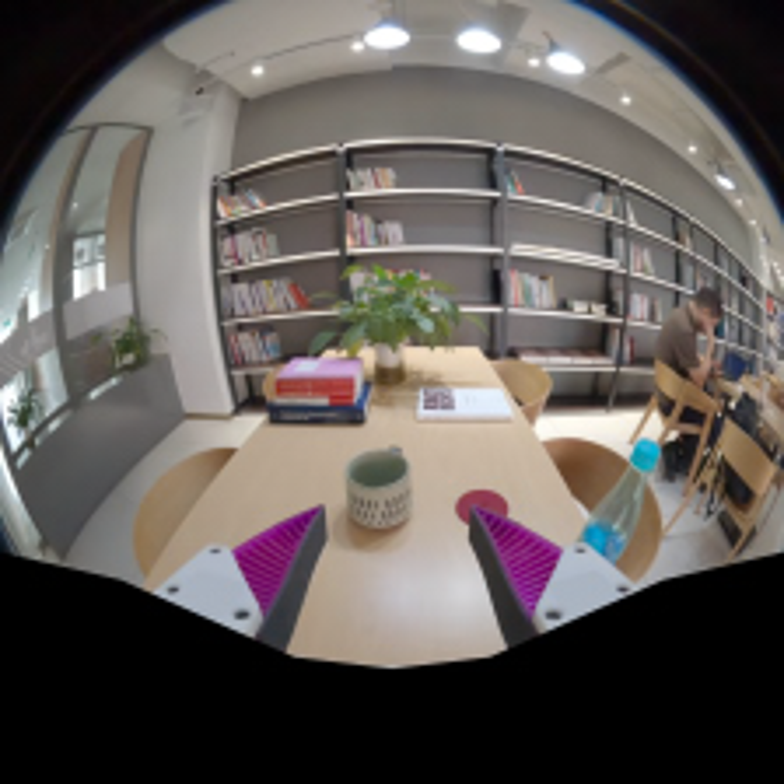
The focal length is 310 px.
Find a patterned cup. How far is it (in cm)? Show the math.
Location: (379, 491)
Endpoints: (348, 488), (411, 488)
Apparent size = 411 - 348 = 63 px
Real size: about 8.6 cm
Depth = focal length * real size / apparent size = 310 * 8.6 / 63 = 42.3 cm
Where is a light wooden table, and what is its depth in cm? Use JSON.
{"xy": [393, 526], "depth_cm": 43.1}
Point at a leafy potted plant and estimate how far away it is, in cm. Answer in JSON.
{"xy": [393, 313], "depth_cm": 77.5}
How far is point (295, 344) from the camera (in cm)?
248.8
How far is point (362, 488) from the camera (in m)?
0.391
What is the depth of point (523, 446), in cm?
61.2
